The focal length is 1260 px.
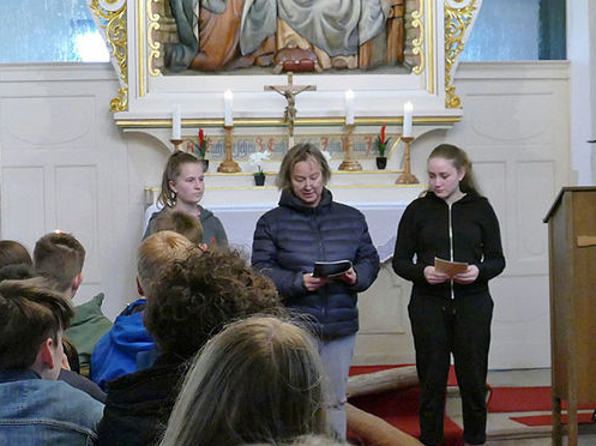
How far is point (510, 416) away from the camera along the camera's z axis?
24.5 ft

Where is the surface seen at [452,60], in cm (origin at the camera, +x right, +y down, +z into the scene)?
(112, -117, 912)

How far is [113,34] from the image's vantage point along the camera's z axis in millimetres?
8820

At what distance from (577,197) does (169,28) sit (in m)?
3.67

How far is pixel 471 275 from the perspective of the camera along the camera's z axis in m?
5.97

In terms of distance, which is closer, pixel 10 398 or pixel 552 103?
pixel 10 398

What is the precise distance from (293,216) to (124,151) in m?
3.33

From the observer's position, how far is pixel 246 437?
78.9 inches

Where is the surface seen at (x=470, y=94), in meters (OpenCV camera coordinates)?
(1.29, -0.96, 9.42)

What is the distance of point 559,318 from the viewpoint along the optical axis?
6.79m

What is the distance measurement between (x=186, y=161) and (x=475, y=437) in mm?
1952

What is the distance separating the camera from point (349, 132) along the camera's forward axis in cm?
902

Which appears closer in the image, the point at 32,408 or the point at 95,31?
the point at 32,408

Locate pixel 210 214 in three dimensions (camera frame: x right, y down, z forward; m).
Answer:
(-0.44, -0.05, 6.36)

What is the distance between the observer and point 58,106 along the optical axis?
8949 mm

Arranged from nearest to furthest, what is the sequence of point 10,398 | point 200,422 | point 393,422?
point 200,422, point 10,398, point 393,422

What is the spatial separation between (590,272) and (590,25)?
332cm

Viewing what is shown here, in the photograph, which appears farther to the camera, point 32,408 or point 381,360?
point 381,360

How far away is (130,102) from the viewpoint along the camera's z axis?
28.9 ft

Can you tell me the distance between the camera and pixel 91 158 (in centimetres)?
895

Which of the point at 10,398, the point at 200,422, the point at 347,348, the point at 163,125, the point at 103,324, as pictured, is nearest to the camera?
the point at 200,422

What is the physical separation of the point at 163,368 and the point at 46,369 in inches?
14.1

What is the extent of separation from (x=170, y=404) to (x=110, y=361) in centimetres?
118
